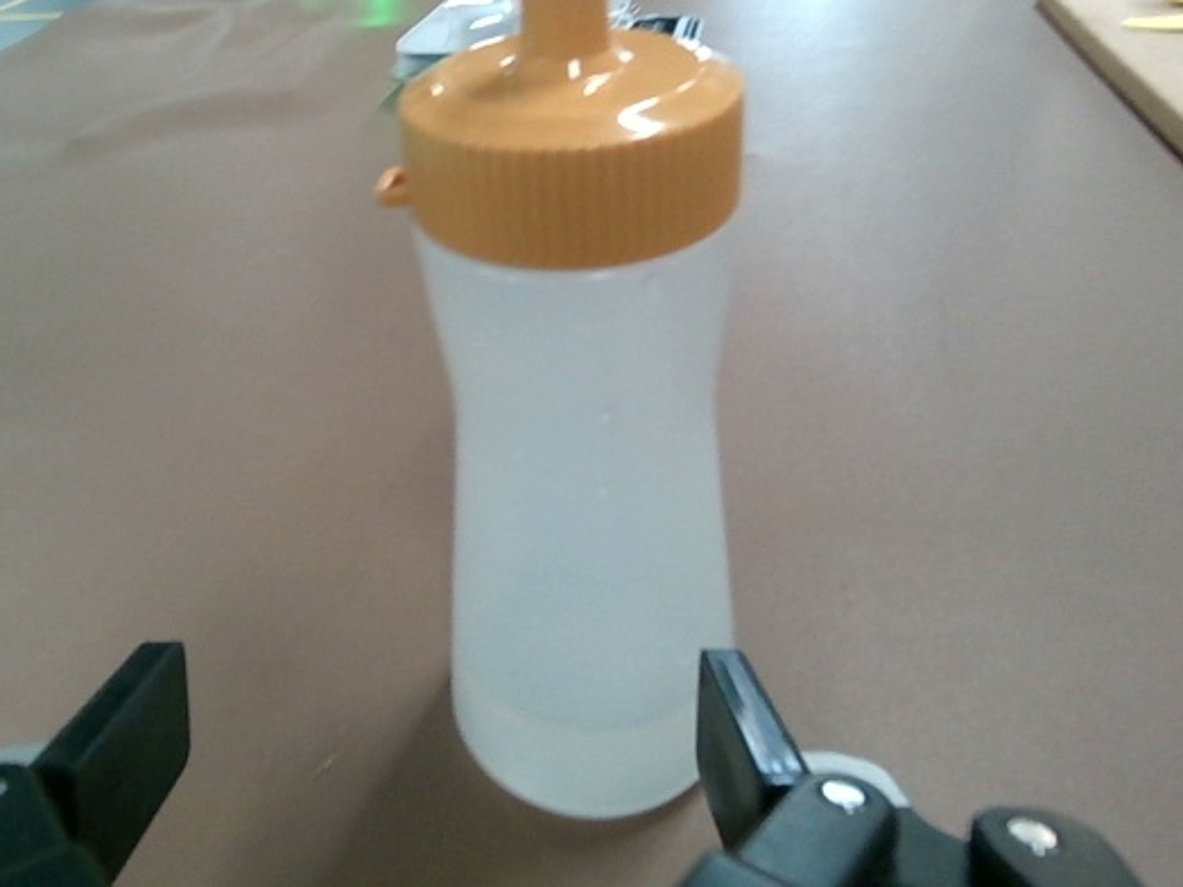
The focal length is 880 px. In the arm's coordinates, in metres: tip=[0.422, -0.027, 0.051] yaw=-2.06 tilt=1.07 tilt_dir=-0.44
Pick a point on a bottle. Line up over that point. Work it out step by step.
Bottle: at (582, 458)
Going straight down, the gripper lands at: (485, 821)
Error right in the picture ≈ 0.027 m
Error up in the picture ≈ 0.007 m
Picture right, in the arm's axes = (cos(yaw), sin(yaw)) = (cos(-2.06), sin(-2.06)) = (-0.470, -0.883)
Picture up, in the arm's axes = (-sin(yaw), cos(yaw)) = (0.883, -0.470)
Move = error right × picture right + error up × picture up = 0.027 × (-0.470, -0.883) + 0.007 × (0.883, -0.470) = (-0.007, -0.027) m
New position = tip + move = (0.422, -0.027) + (-0.007, -0.027) = (0.415, -0.054) m
Length of the move = √((-0.007)² + (-0.027)²) = 0.028 m
Lined up to begin with (within 0.02 m)? 0.028 ≥ 0.02, so no
